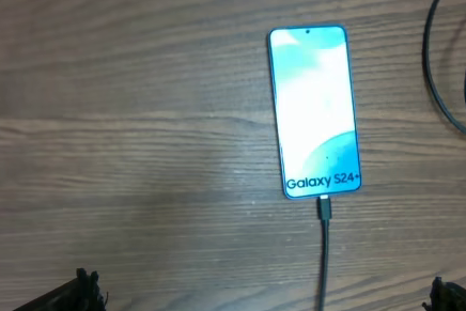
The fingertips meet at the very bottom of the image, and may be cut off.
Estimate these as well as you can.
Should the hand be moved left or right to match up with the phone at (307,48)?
right
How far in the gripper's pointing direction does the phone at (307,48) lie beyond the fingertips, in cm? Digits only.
27.0
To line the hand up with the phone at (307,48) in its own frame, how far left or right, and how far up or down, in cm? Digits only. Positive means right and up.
3.6, 3.5
